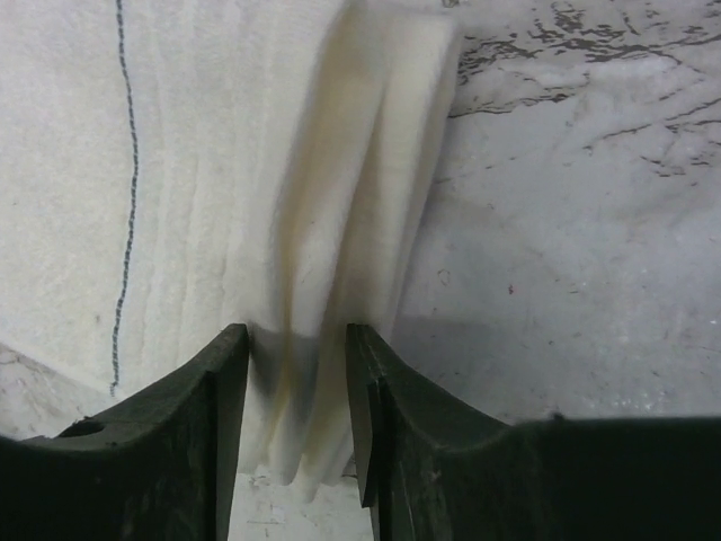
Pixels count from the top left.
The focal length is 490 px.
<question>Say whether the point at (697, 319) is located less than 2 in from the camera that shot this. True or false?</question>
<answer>false</answer>
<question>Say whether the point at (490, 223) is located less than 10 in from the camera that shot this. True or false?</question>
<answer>true</answer>
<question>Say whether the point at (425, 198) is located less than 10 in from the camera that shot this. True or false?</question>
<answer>true</answer>
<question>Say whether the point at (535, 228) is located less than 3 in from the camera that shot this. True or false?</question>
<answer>false</answer>
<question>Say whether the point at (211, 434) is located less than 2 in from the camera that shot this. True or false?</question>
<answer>false</answer>
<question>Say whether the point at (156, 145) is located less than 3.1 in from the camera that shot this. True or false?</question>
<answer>false</answer>
